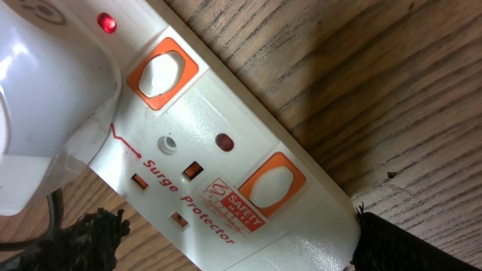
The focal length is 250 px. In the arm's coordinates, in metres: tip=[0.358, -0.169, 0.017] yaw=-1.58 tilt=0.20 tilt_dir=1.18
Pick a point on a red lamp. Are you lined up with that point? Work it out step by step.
Red lamp: pixel (108, 23)
Where the gripper would land: (238, 224)
Offset right in the picture ~ -0.046 m
Offset up in the picture ~ 0.072 m
Picture right, in the arm's axes = (cos(yaw), sin(yaw)) = (cos(-1.58), sin(-1.58)) = (-0.009, -1.000)
Picture up, in the arm's axes = (-sin(yaw), cos(yaw)) = (1.000, -0.009)
Move = offset right * picture right + offset up * picture up = -0.046 * (-0.009, -1.000) + 0.072 * (1.000, -0.009) = (0.072, 0.045) m
Target = tip + move = (0.358, -0.169) + (0.072, 0.045) = (0.430, -0.124) m
Length of the move = sqrt(0.072**2 + 0.045**2) = 0.085 m
Lined up (within 0.02 m)? 0.085 >= 0.02, so no
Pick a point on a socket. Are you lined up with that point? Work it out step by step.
Socket: pixel (227, 173)
Where the gripper would land: (238, 224)
Offset right in the picture ~ -0.004 m
Offset up in the picture ~ 0.022 m
Picture right, in the arm's axes = (cos(yaw), sin(yaw)) = (cos(-1.58), sin(-1.58)) = (-0.009, -1.000)
Picture up, in the arm's axes = (-sin(yaw), cos(yaw)) = (1.000, -0.009)
Move = offset right * picture right + offset up * picture up = -0.004 * (-0.009, -1.000) + 0.022 * (1.000, -0.009) = (0.022, 0.004) m
Target = tip + move = (0.358, -0.169) + (0.022, 0.004) = (0.380, -0.165) m
Length of the move = sqrt(0.022**2 + 0.004**2) = 0.022 m
Lined up (within 0.02 m)? 0.022 >= 0.02, so no
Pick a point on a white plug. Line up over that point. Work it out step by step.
White plug: pixel (45, 113)
Where the gripper would land: (238, 224)
Offset right in the picture ~ -0.042 m
Offset up in the picture ~ 0.050 m
Picture right, in the arm's axes = (cos(yaw), sin(yaw)) = (cos(-1.58), sin(-1.58)) = (-0.009, -1.000)
Picture up, in the arm's axes = (-sin(yaw), cos(yaw)) = (1.000, -0.009)
Move = offset right * picture right + offset up * picture up = -0.042 * (-0.009, -1.000) + 0.050 * (1.000, -0.009) = (0.050, 0.042) m
Target = tip + move = (0.358, -0.169) + (0.050, 0.042) = (0.408, -0.127) m
Length of the move = sqrt(0.050**2 + 0.042**2) = 0.065 m
Already lined up (within 0.02 m)? 0.065 >= 0.02, so no
